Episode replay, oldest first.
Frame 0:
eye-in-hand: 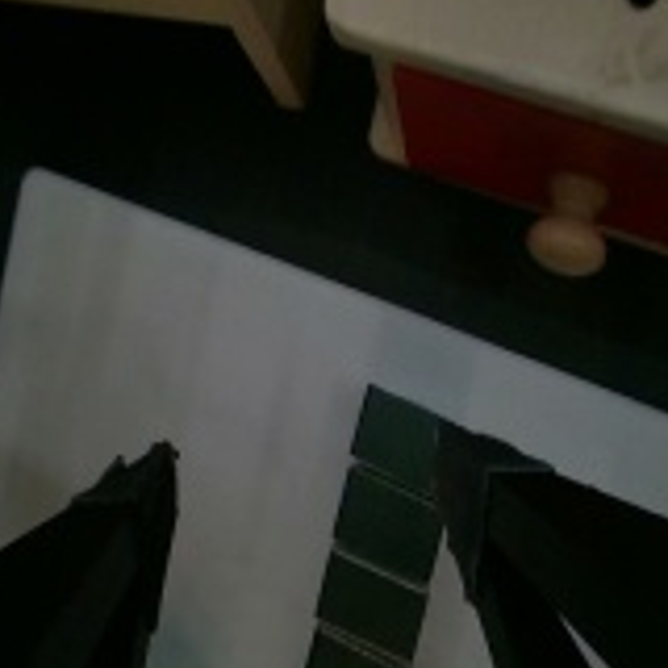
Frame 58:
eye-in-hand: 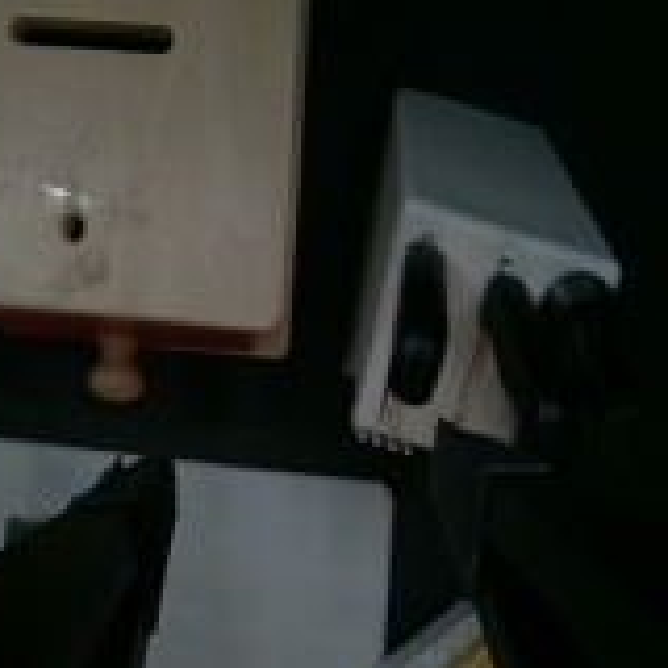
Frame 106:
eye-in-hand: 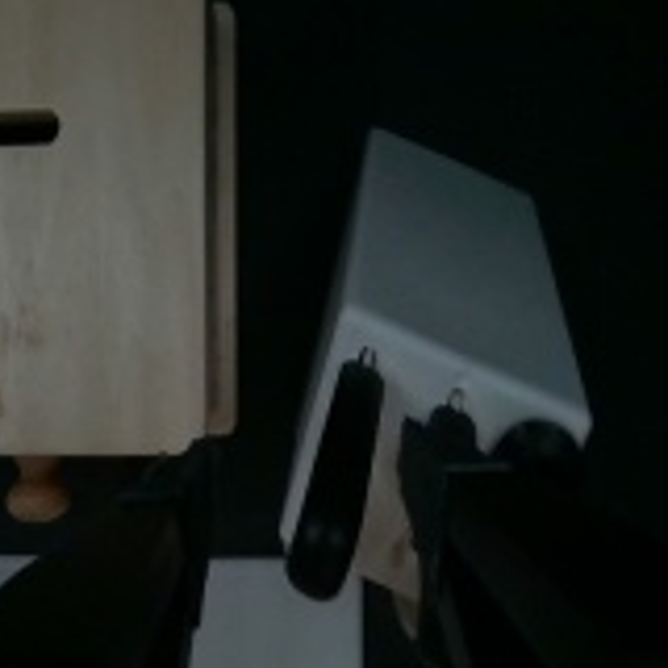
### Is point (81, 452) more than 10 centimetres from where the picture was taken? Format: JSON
{"estimate": true}

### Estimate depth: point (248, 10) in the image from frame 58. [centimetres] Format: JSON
{"estimate_cm": 24.1}

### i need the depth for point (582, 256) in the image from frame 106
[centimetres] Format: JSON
{"estimate_cm": 32.2}

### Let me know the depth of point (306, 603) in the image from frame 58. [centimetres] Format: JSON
{"estimate_cm": 33.5}

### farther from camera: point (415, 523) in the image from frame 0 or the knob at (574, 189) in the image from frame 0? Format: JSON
{"estimate": "point (415, 523) in the image from frame 0"}

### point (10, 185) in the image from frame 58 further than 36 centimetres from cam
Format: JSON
{"estimate": false}

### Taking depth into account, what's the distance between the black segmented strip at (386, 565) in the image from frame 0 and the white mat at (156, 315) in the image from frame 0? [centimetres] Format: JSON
{"estimate_cm": 13.9}

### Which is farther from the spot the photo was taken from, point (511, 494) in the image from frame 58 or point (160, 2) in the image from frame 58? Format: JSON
{"estimate": "point (160, 2) in the image from frame 58"}

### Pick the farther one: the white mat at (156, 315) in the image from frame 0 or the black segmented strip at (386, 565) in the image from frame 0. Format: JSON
{"estimate": "white mat"}

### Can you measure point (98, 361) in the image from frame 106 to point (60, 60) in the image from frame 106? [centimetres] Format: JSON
{"estimate_cm": 7.1}

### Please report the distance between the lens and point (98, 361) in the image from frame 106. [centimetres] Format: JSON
{"estimate_cm": 19.8}

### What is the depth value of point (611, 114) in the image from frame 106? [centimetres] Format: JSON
{"estimate_cm": 32.7}

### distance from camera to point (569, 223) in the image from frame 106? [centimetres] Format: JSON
{"estimate_cm": 32.3}

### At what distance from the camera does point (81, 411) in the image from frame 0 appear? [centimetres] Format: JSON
{"estimate_cm": 31.5}

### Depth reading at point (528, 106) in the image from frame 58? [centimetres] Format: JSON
{"estimate_cm": 36.2}

